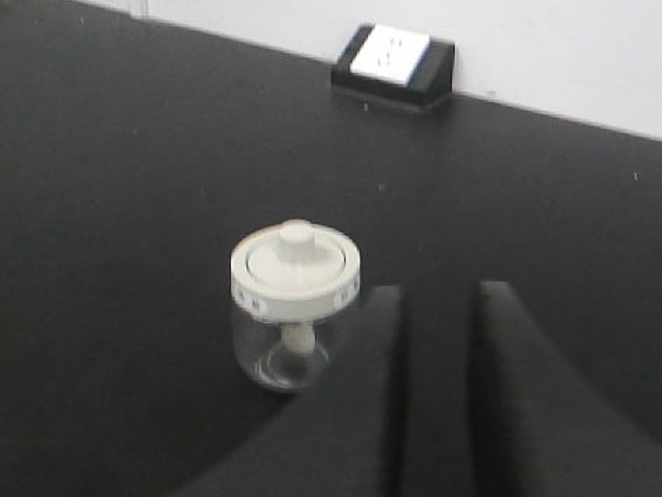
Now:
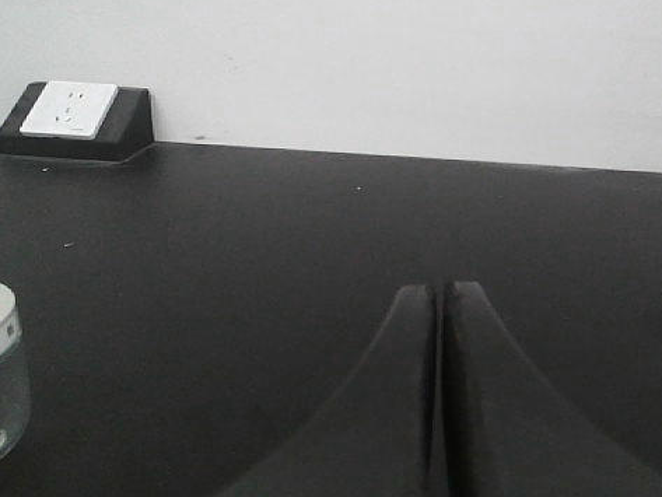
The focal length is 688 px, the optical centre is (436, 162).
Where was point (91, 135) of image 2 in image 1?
[405, 81]
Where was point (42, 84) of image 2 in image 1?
[370, 28]
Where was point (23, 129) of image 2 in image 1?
[352, 68]
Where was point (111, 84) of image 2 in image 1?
[424, 35]
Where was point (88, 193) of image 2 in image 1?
[398, 137]
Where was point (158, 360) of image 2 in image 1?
[448, 318]
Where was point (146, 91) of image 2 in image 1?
[452, 45]
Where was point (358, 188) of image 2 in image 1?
[637, 175]
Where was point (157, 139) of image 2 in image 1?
[454, 89]
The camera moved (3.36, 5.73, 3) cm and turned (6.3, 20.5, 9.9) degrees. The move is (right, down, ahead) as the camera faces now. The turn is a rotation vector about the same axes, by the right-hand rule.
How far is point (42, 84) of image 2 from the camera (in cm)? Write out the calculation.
Match in image 1: (370, 28)
Lens distortion: small
With the camera's turn undone = (370, 28) rotated by (-6.3, -20.5, -9.9) degrees = (86, 132)
Disparity in y = 132 - 84 = 48 px
Pixels from centre = 132 - 162 = -30 px
Depth = (focal length · move down - pixels from centre · move ahead) / disparity = (688 · 5.73 - (-30) · 3) / 48 = (3942.24 - (-90)) / 48 = 4032.24 / 48 = 84.0 cm
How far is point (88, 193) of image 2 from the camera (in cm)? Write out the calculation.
Match in image 1: (398, 137)
Lens distortion: small
With the camera's turn undone = (398, 137) rotated by (-6.3, -20.5, -9.9) degrees = (138, 245)
Disparity in y = 245 - 193 = 52 px
Pixels from centre = 245 - 162 = 83 px
Depth = (focal length · move down - pixels from centre · move ahead) / disparity = (688 · 5.73 - 83 · 3) / 52 = (3942.24 - 249) / 52 = 3693.24 / 52 = 71.0 cm
